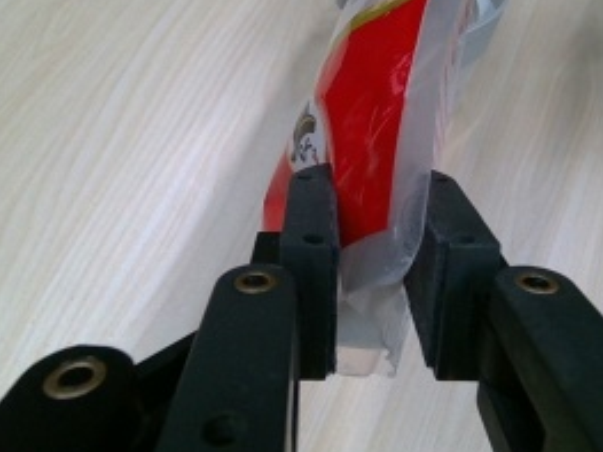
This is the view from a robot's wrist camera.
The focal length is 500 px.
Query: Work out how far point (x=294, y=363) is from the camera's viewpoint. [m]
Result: 0.066
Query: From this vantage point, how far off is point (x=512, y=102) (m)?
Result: 0.351
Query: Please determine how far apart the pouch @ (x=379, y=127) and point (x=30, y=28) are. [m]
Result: 0.376
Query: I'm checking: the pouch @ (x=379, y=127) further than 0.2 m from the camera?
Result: no
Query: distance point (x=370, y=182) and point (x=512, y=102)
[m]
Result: 0.296
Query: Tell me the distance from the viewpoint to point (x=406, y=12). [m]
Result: 0.102
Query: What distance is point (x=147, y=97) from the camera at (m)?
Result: 0.358
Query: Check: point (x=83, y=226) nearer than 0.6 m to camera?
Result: yes
